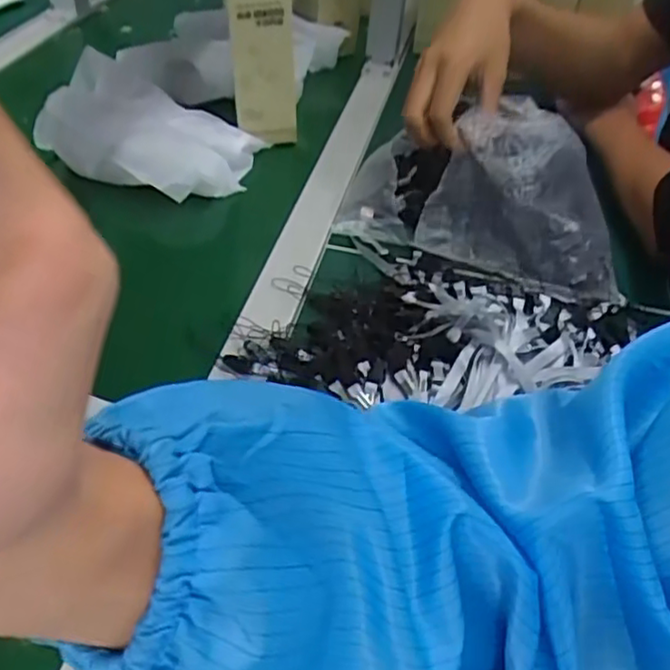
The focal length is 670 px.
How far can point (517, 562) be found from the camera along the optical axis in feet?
0.76

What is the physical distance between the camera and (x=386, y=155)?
0.63 meters

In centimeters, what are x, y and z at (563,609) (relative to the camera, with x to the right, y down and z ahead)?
(8.3, 9.9, 24.1)

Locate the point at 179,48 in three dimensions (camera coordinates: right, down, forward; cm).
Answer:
(-18.2, -33.4, 77.7)

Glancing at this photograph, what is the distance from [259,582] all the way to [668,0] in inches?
33.19

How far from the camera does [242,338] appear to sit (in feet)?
1.58

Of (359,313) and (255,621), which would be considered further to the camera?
(359,313)

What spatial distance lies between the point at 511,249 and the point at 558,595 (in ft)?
1.17

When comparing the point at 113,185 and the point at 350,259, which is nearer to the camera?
the point at 350,259

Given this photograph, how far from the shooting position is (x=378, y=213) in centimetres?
60.4

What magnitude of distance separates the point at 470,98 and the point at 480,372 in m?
0.32

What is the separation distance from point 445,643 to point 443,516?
0.04 metres

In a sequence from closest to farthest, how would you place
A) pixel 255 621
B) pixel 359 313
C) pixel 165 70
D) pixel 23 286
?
pixel 23 286, pixel 255 621, pixel 359 313, pixel 165 70

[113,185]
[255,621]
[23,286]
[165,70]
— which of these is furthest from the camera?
[165,70]

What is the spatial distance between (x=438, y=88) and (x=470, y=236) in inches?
6.67

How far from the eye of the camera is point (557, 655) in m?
0.24

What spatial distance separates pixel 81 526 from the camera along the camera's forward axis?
0.14 metres

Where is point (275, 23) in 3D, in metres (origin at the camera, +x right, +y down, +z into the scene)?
(-0.059, -0.308, 0.658)

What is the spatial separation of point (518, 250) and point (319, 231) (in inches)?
9.72

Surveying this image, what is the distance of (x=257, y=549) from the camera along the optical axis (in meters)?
0.17

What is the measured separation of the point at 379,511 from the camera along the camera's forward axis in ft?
0.78

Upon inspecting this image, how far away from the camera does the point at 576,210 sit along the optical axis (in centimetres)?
56.8
